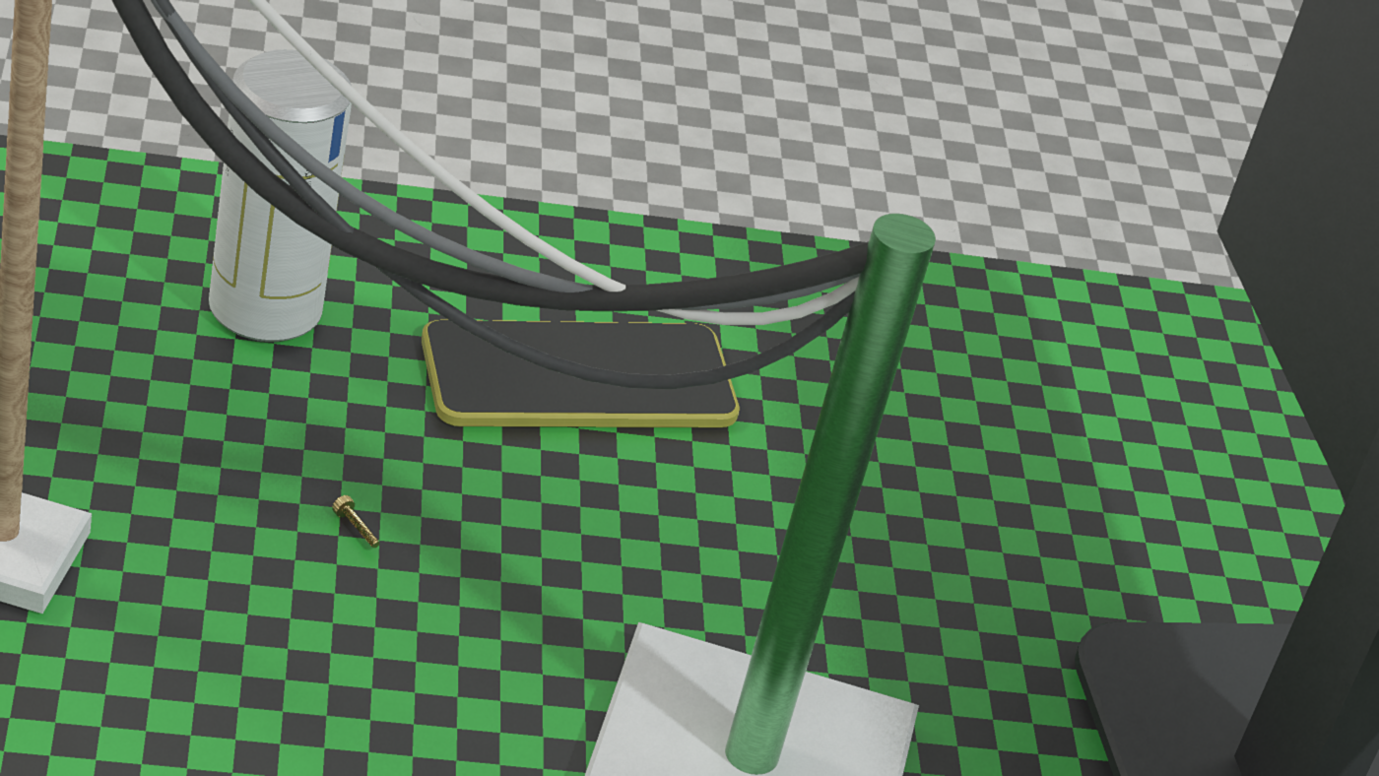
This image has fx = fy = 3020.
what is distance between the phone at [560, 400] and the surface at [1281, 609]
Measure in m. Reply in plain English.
Around 0.35 metres, point to point.

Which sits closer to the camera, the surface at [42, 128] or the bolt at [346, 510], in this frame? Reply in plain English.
The surface at [42, 128].

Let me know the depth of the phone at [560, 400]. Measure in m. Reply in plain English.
1.40 metres or so.

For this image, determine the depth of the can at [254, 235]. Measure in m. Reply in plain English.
About 1.36 metres.

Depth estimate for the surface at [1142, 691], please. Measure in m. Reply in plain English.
Somewhere near 1.32 metres.

